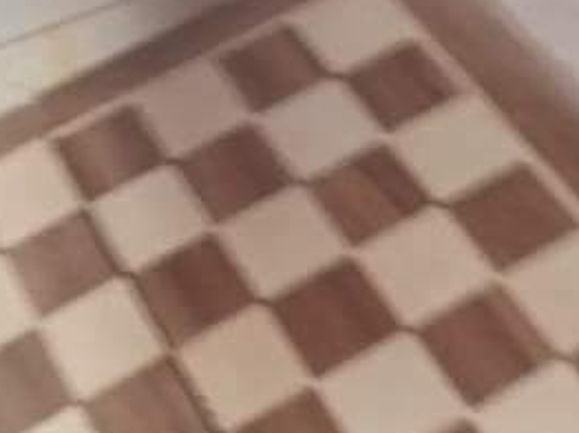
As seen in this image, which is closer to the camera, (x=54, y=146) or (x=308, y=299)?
(x=308, y=299)

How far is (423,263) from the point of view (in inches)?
12.40

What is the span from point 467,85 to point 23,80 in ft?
0.556

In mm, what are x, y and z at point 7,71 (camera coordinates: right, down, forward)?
(-107, -55, 422)

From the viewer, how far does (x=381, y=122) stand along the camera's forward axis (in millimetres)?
347

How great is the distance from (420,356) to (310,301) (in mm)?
36

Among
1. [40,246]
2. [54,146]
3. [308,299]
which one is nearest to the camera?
[308,299]

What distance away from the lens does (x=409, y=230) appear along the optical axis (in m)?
0.322

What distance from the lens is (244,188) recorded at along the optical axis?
339 mm

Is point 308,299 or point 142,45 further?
point 142,45

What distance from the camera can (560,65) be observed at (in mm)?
382

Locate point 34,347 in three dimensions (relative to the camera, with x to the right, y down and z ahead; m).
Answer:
(-0.073, 0.037, 0.318)

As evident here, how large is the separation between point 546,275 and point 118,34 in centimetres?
19.8

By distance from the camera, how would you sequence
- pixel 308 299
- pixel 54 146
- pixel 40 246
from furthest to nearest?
pixel 54 146 → pixel 40 246 → pixel 308 299

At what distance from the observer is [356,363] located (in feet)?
0.984

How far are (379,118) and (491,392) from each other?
0.100 metres

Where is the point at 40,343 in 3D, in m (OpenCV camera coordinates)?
(-0.072, 0.036, 0.319)

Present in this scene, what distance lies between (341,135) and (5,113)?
0.377 feet

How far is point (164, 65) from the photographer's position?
0.374 meters

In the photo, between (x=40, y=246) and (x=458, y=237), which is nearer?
(x=458, y=237)

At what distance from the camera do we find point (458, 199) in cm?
32.6

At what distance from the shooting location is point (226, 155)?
13.69 inches

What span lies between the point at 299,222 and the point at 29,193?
0.088 m
